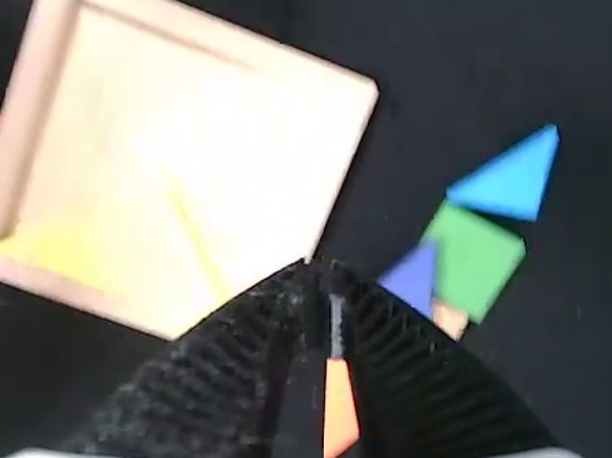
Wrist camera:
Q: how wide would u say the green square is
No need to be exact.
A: ~0.04 m
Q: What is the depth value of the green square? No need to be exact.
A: ~0.25 m
